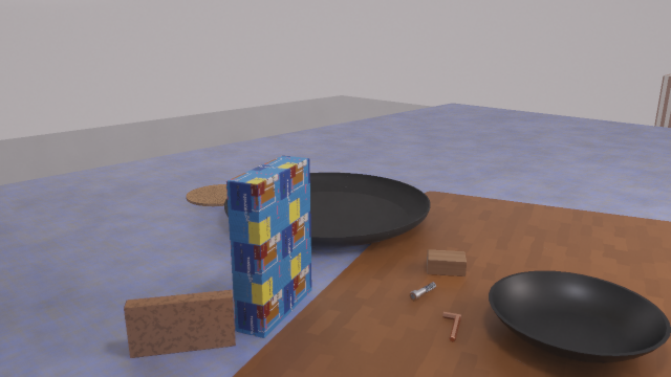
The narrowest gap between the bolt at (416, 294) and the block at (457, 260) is 3.0 centimetres.
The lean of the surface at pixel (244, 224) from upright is 0 deg.
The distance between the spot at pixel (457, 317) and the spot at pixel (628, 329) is 13.6 centimetres.
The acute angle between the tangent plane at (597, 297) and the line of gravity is 49 deg.
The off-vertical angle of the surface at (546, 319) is 90 deg.
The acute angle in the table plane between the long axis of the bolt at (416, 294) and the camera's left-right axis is 45 deg.
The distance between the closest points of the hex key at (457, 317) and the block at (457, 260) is 8.0 centimetres.
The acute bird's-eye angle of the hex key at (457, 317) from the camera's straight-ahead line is 19 deg.
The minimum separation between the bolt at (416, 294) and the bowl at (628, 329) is 6.2 centimetres.
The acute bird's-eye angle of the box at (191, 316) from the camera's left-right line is 12 deg.
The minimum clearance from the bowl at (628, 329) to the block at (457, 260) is 5.8 centimetres.
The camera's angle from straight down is 73 deg.
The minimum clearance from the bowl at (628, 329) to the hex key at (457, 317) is 3.0 centimetres.
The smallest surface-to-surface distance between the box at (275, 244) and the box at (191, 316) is 0.8 centimetres.
